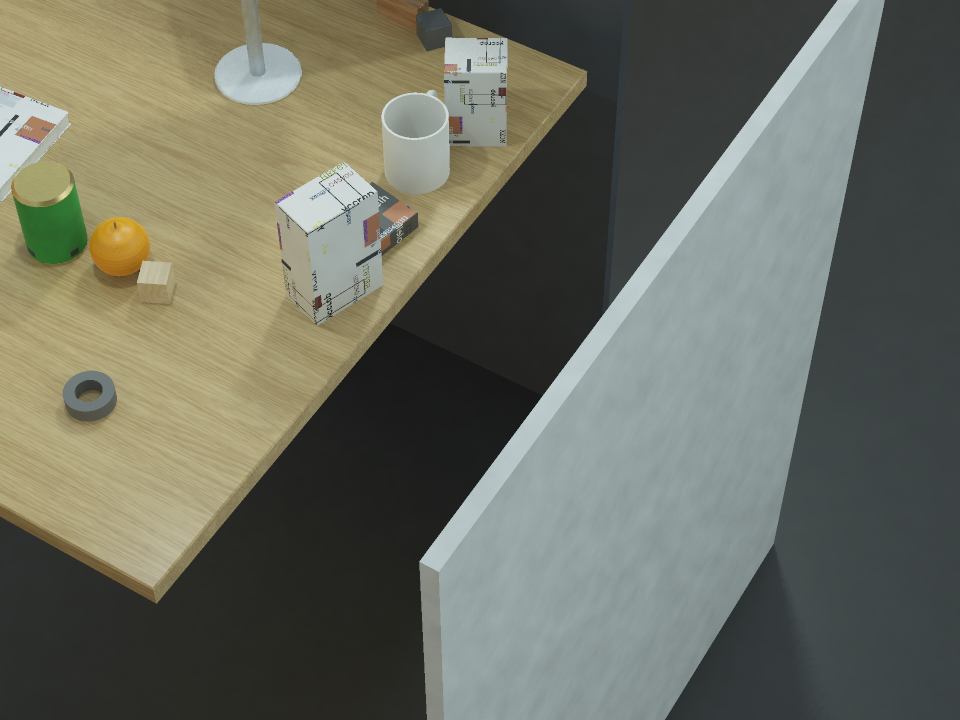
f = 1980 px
> 2 centimetres wide hole, the cube seen at (156, 282) pass or not
(Y/N)
N
> Ignore everything else; how wide is the roll of tape seen at (92, 407)?
6 centimetres
> 20 centimetres wide hole, the box seen at (330, 242) pass or not
(Y/N)
Y
> Does the block seen at (433, 29) measure wider than 3 centimetres across? (Y/N)
Y
